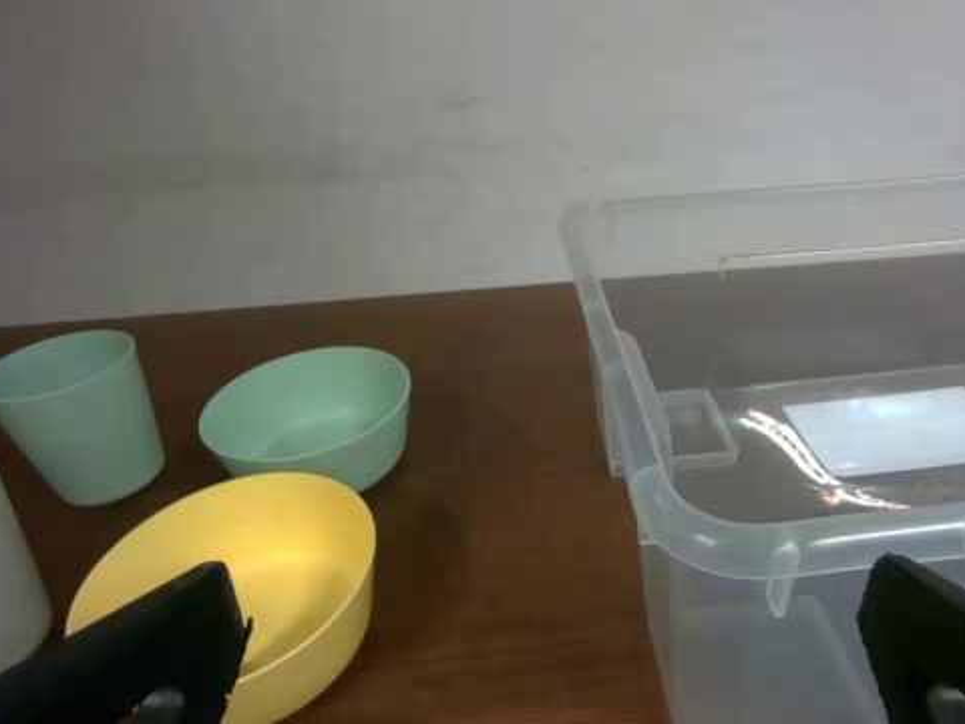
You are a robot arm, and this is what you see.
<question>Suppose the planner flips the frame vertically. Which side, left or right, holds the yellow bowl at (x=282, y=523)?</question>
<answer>left</answer>
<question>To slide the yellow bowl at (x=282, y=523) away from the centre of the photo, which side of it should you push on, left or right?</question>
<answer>right</answer>
